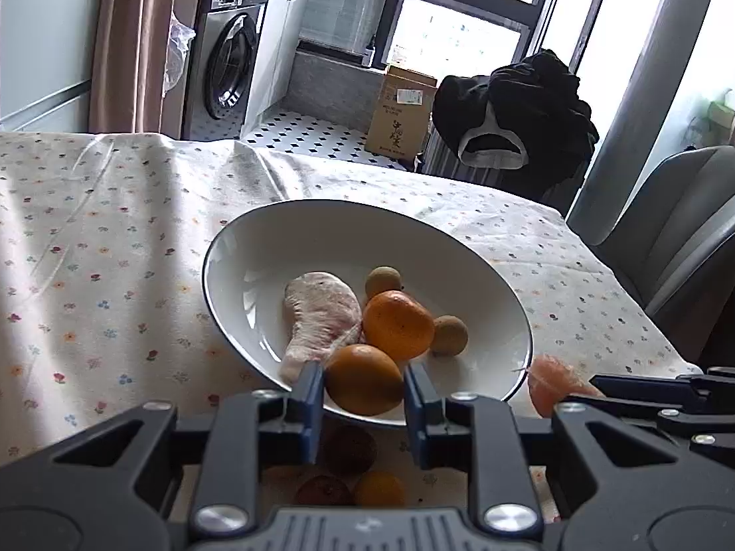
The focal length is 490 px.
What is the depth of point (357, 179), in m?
0.515
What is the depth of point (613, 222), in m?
1.288
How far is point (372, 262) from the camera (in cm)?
36.8
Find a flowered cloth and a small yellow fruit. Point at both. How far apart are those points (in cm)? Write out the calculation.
Flowered cloth: at (24, 294), depth ~ 24.7 cm
Small yellow fruit: at (451, 333), depth ~ 30.4 cm
Difference across the image ~ 26.2 cm
Depth difference = 30.4 - 24.7 = 5.7 cm
Total distance = sqrt(difference across the image**2 + depth difference**2) = sqrt(26.2**2 + 5.7**2) = 26.8 cm
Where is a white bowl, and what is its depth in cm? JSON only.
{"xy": [274, 243], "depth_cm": 33.7}
